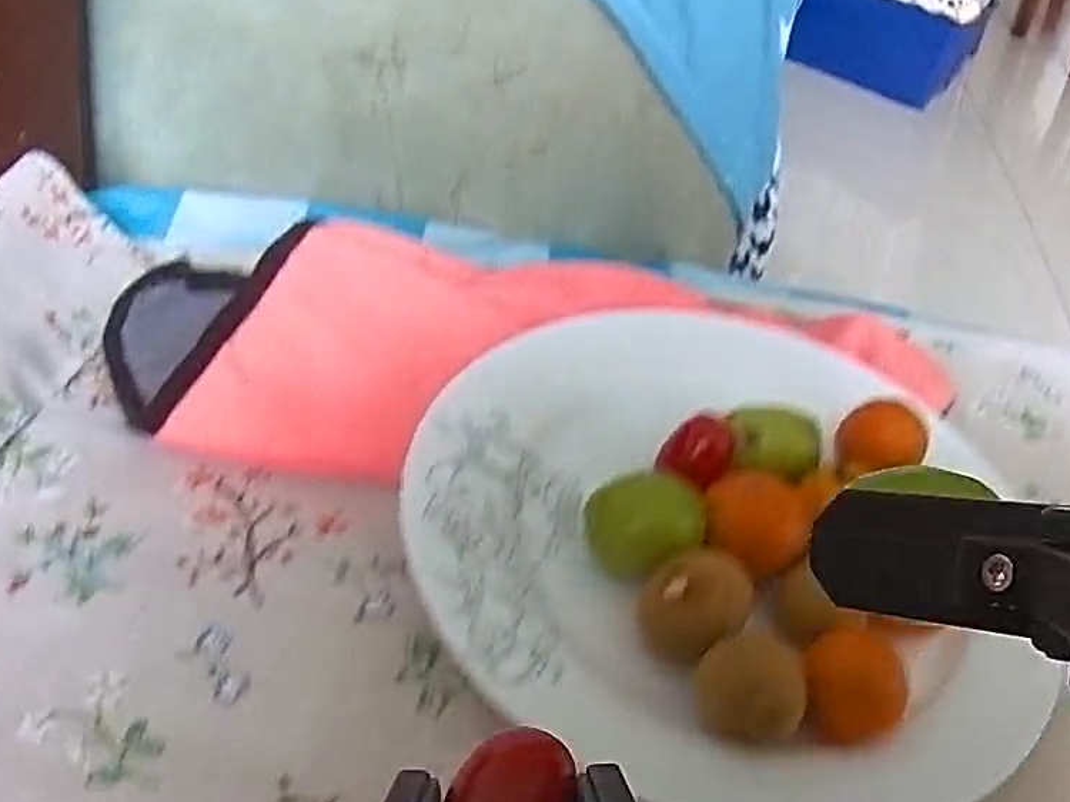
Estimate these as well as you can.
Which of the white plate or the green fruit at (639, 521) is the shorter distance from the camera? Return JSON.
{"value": "green fruit"}
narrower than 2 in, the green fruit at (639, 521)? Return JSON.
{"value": true}
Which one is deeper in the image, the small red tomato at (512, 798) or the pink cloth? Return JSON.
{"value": "pink cloth"}
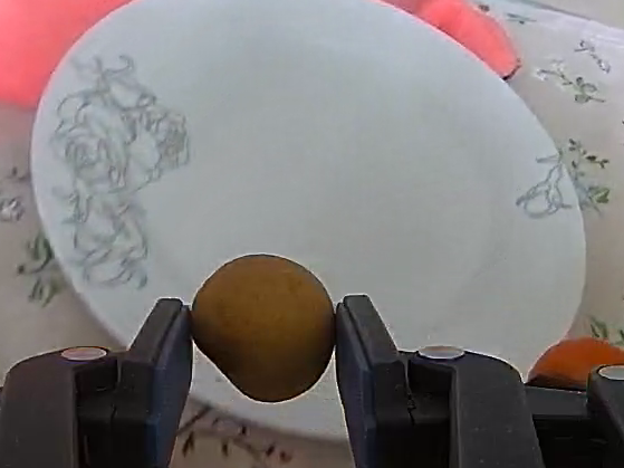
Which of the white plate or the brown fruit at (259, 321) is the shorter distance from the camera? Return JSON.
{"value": "brown fruit"}
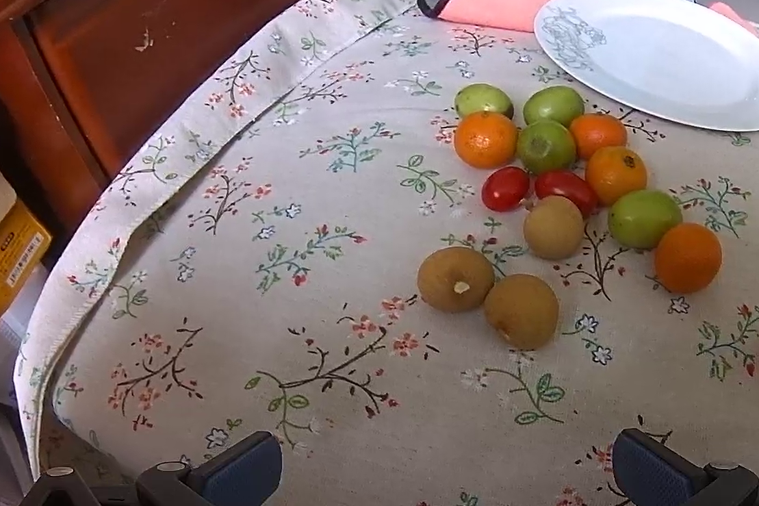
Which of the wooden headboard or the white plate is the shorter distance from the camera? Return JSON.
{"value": "wooden headboard"}
